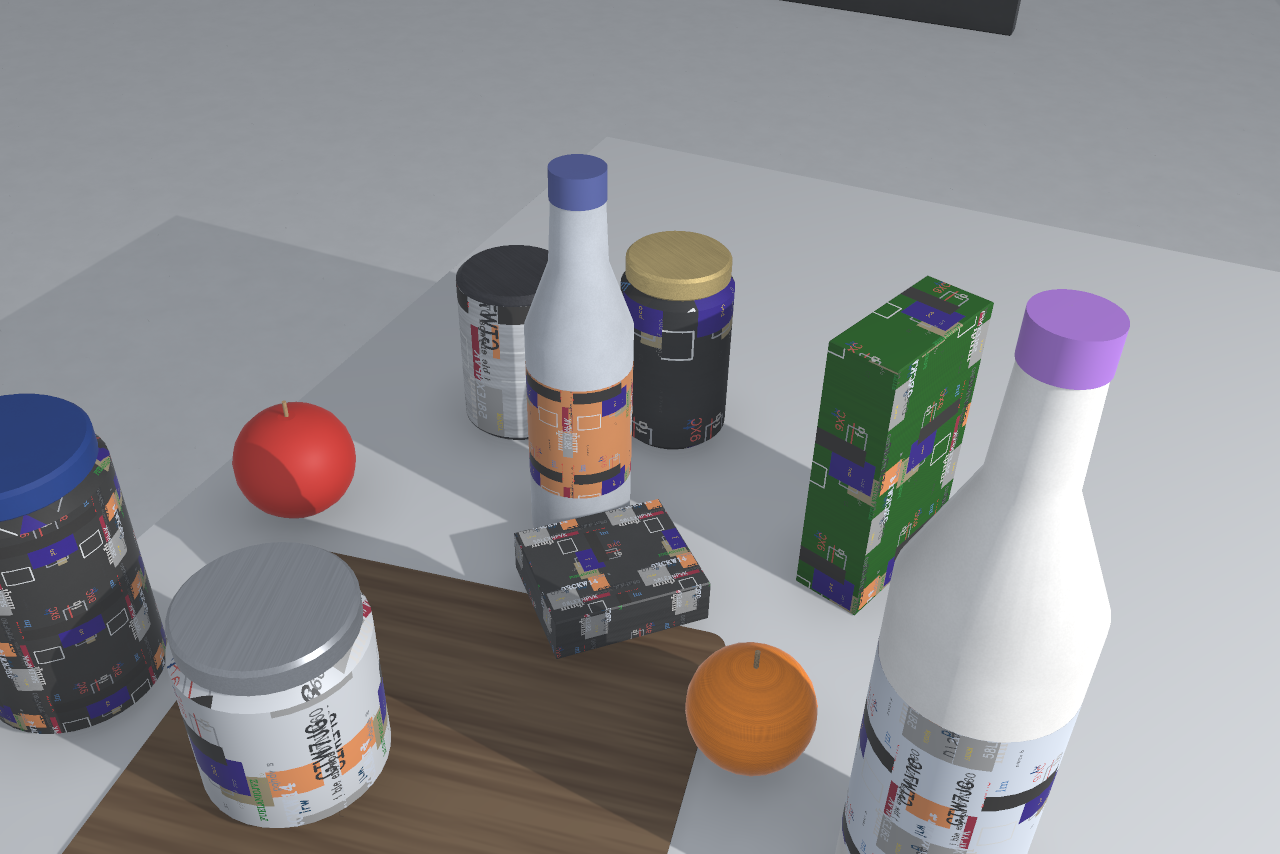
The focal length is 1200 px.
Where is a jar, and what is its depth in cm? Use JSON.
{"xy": [279, 683], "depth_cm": 49.8}
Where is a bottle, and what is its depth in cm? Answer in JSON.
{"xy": [994, 614], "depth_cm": 39.4}
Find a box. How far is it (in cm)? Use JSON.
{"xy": [888, 435], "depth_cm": 59.8}
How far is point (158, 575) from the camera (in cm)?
68.7
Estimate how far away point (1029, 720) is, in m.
0.412
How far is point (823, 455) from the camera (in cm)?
63.4
